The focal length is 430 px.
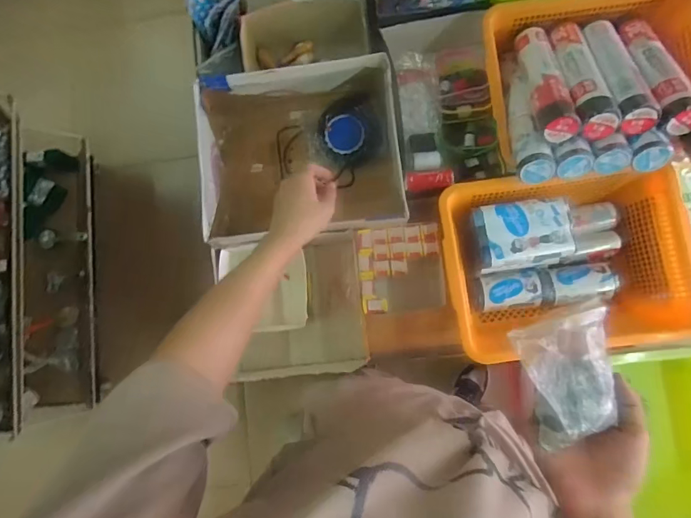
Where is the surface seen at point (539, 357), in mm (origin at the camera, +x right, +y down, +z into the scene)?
(185, 94, 407)

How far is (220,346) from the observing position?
452 mm

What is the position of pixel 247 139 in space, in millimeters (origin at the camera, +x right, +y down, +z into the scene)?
(-195, -239, 853)

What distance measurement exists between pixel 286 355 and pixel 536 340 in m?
0.493

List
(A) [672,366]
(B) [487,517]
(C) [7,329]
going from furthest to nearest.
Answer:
(C) [7,329]
(A) [672,366]
(B) [487,517]

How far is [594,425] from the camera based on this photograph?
407 millimetres

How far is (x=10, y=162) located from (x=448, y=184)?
117.4 centimetres

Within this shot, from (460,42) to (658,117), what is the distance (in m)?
0.362

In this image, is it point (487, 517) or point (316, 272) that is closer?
point (487, 517)

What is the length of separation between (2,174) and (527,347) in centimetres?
137.1

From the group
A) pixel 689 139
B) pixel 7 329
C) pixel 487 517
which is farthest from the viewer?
pixel 7 329

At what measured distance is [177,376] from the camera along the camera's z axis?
0.415 meters

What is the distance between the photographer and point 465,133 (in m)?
0.796

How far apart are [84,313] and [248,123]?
1.168m

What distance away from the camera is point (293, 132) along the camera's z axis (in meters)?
0.903

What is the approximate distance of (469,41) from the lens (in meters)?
0.797

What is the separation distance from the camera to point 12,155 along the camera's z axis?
1.168 metres

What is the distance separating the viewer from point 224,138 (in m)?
0.820

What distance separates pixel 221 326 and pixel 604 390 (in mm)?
387

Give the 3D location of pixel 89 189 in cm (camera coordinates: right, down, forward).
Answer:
(-89.9, -24.3, 150.6)

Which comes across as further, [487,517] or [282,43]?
[282,43]

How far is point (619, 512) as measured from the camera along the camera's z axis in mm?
393

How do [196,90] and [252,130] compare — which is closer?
[196,90]
